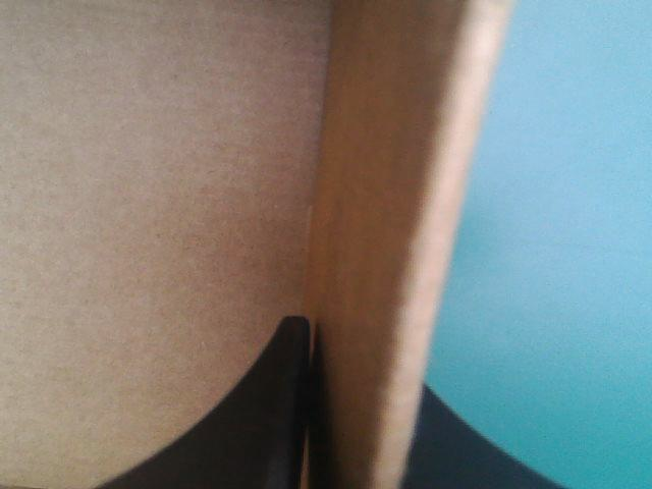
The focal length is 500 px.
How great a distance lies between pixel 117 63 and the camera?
0.14 m

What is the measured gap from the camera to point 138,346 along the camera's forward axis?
0.517 ft

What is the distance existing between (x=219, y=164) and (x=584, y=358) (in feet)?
0.43

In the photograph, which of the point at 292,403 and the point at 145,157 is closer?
the point at 292,403

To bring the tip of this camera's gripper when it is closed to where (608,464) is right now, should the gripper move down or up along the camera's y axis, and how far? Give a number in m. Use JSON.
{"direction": "down", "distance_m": 0.051}

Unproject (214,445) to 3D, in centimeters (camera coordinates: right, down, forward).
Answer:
(-1.5, 3.0, 6.8)

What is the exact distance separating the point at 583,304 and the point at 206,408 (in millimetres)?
125

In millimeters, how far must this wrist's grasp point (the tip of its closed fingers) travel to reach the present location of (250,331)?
44

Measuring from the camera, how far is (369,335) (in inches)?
2.62

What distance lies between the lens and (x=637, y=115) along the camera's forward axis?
0.14m

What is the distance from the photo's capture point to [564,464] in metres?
0.17

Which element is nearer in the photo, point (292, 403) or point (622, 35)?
point (292, 403)

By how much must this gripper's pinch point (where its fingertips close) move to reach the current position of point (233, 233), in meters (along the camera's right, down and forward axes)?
(-0.029, -0.028, 0.029)

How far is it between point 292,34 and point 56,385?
5.07 inches

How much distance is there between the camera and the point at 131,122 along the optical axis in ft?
0.47

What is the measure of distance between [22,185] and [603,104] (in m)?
0.17

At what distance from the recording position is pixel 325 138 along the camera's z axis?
0.13 m

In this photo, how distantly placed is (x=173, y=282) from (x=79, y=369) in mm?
41

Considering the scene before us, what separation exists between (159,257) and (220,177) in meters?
0.03

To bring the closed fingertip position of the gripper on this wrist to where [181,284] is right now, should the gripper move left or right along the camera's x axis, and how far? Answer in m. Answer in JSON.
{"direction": "left", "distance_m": 0.045}

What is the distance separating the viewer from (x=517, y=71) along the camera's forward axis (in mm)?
141

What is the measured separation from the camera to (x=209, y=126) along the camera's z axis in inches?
5.63

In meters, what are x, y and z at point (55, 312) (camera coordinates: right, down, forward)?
(-0.081, 0.028, 0.153)

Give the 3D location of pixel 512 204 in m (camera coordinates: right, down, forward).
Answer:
(0.056, -0.005, 0.151)

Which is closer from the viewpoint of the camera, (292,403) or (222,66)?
(292,403)
